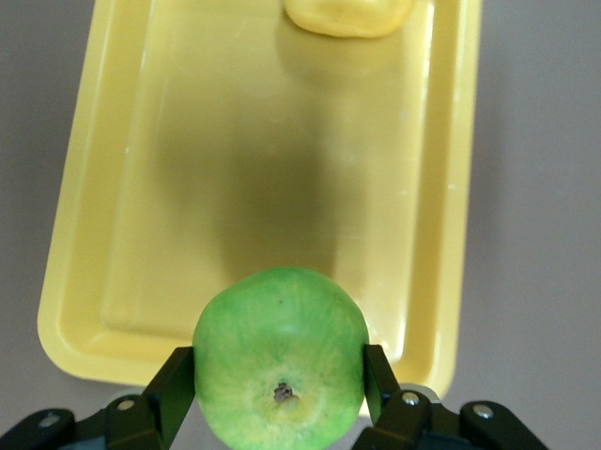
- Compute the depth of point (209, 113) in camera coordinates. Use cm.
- 26.8 cm.
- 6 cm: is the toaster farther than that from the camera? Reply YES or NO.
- No toaster in view, so I can't say.
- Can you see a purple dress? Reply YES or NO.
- NO
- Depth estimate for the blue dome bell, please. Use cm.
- I can't find the blue dome bell in this picture.
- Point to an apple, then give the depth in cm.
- (281, 354), 13.1 cm
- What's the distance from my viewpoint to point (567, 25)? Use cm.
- The depth is 26.9 cm.
